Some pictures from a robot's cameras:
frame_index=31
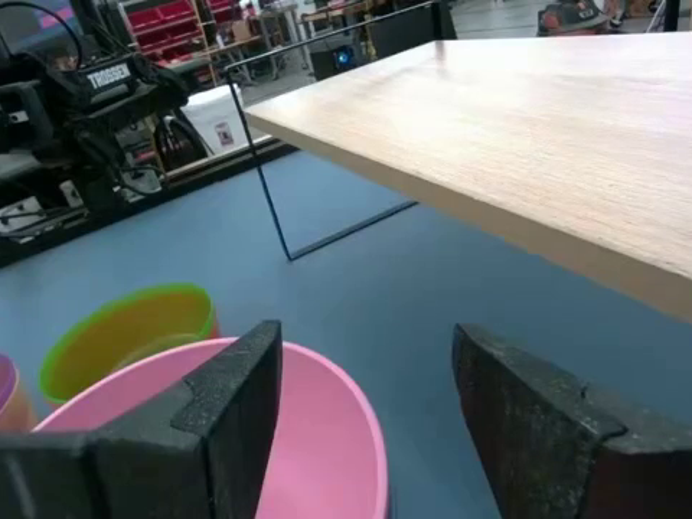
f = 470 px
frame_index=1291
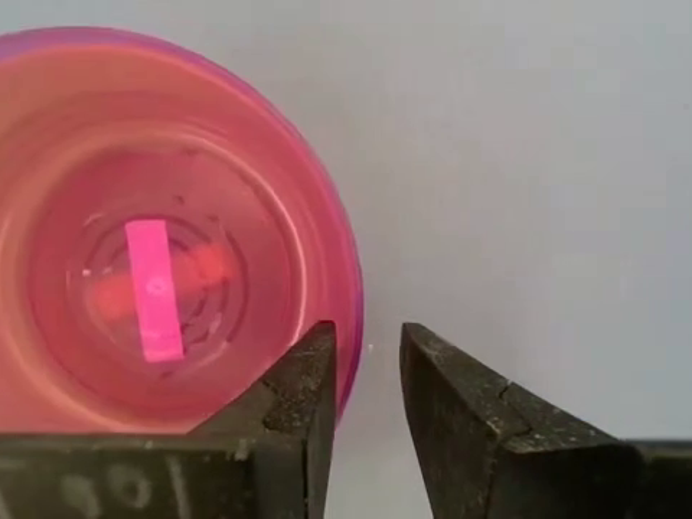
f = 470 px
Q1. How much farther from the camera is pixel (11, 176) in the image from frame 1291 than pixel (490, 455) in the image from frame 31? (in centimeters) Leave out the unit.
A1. 2.8

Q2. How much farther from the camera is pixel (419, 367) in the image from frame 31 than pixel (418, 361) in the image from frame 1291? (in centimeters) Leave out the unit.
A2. 22.0

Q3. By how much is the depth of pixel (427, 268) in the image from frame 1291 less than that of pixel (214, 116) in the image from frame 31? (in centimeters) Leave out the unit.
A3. 280.5

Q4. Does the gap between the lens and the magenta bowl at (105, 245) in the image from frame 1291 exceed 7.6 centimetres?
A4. Yes.

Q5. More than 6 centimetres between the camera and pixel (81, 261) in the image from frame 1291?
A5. Yes.

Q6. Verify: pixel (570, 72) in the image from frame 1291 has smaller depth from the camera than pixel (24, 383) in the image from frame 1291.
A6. No.

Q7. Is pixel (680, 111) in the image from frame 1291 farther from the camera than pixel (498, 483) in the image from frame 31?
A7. Yes.

